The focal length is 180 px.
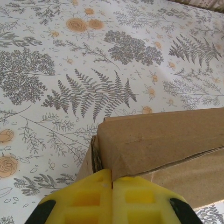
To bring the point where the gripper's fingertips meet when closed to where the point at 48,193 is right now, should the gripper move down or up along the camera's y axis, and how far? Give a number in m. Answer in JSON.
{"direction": "down", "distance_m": 0.067}

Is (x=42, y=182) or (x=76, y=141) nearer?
(x=42, y=182)

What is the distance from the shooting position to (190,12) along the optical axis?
1.650 feet

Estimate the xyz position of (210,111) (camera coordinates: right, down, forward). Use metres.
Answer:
(0.081, -0.001, 0.149)

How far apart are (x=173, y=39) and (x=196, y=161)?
38.8cm

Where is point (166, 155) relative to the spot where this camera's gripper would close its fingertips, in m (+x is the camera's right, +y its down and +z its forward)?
(0.028, -0.012, 0.002)

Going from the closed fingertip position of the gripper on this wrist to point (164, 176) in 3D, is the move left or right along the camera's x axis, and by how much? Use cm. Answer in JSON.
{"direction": "right", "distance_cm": 3.0}

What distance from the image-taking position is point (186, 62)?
405mm

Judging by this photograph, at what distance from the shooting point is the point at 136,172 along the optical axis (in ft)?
0.27

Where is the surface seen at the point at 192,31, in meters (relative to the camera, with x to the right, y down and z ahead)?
(0.207, -0.206, 0.465)

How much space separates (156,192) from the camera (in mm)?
68

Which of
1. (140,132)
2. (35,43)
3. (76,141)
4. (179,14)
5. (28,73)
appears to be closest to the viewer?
(140,132)

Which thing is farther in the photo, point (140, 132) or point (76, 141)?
point (76, 141)

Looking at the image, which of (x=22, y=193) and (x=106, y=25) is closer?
(x=22, y=193)

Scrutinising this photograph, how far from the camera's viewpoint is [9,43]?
11.81 inches

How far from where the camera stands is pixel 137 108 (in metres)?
0.32

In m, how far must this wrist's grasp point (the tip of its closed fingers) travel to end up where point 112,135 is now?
0.03

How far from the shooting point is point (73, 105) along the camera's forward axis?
0.932ft

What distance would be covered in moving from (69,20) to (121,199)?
0.38m

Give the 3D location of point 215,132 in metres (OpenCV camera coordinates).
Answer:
(0.071, 0.014, 0.124)

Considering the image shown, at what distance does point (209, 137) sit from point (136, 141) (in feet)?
0.17

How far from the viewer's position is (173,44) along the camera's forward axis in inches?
16.56

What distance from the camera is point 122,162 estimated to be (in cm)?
8.7

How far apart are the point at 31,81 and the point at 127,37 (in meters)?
0.22

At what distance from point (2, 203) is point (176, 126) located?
21.2 cm

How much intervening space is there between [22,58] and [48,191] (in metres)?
0.21

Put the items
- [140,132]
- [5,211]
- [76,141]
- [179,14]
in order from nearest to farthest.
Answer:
[140,132], [5,211], [76,141], [179,14]
